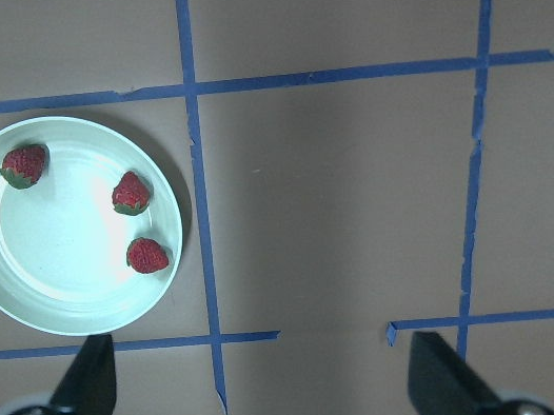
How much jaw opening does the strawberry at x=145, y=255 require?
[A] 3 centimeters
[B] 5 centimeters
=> A
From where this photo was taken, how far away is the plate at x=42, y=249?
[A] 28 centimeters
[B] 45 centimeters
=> B
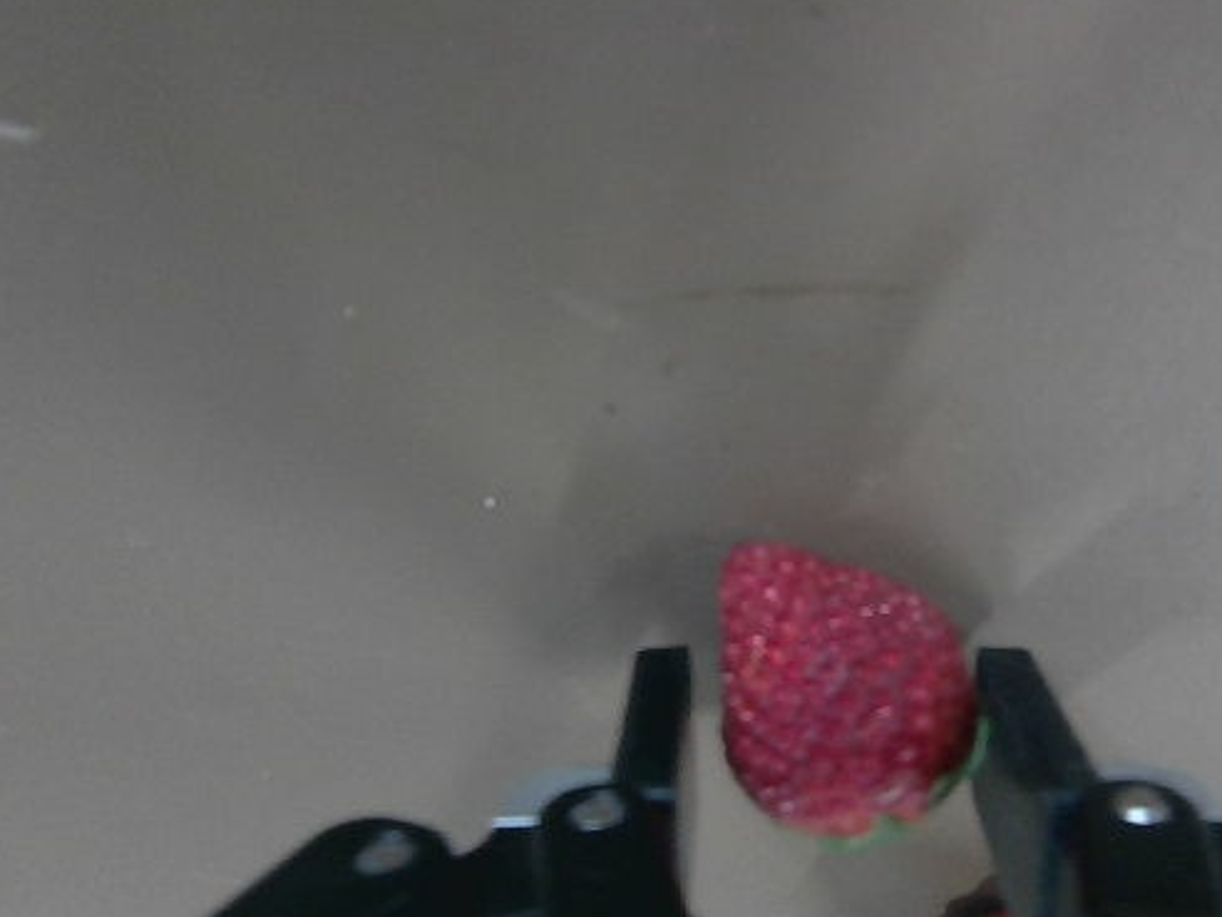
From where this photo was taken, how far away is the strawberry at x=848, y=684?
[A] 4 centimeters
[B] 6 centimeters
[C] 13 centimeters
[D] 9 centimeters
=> C
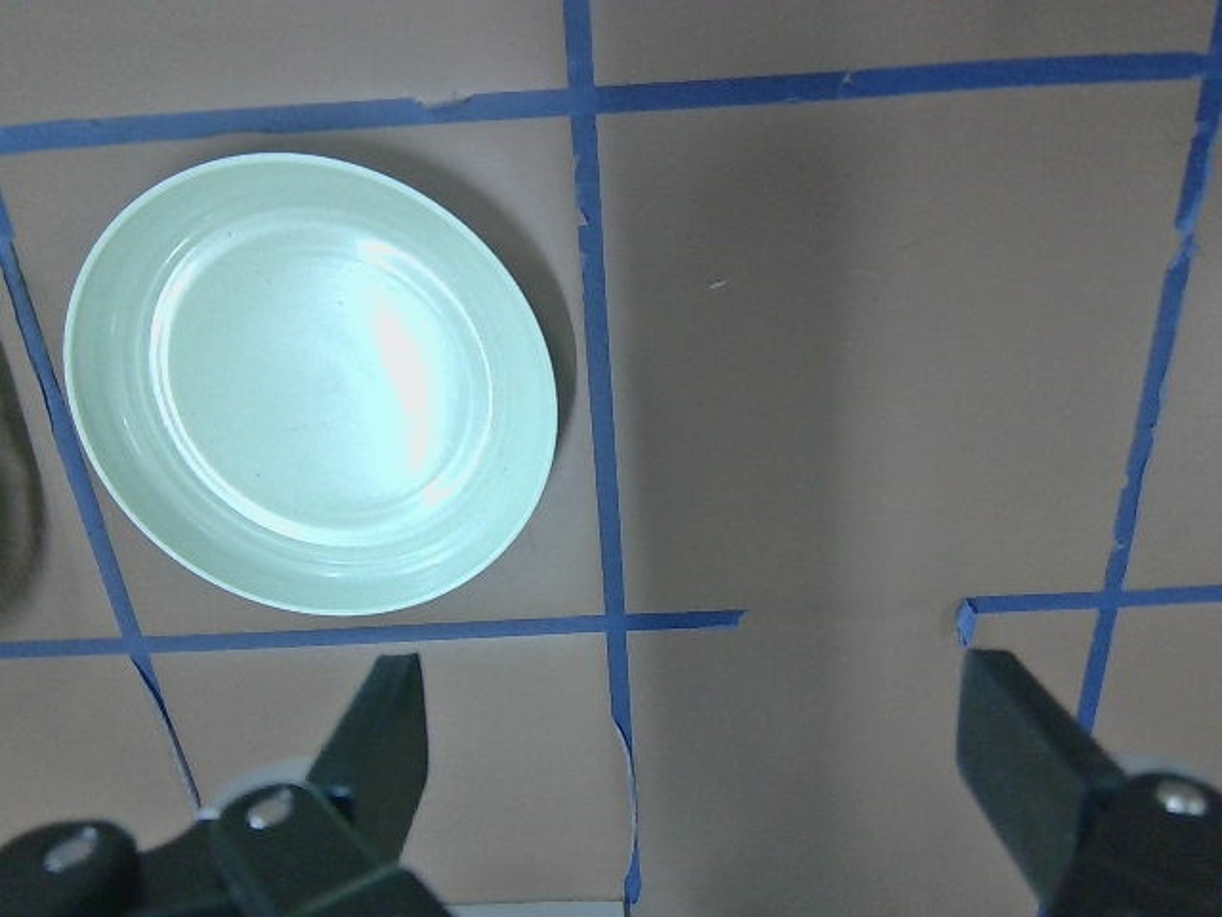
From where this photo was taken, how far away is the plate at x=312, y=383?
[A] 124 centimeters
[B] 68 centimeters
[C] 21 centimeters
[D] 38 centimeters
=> D
